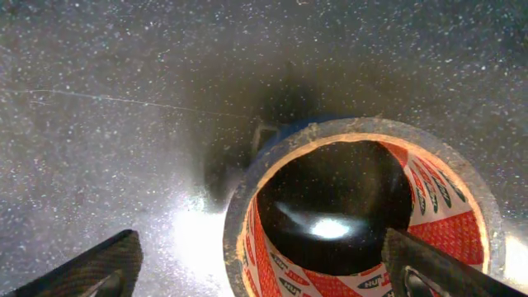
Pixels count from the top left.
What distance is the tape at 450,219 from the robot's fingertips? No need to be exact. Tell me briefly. I estimate 7cm.
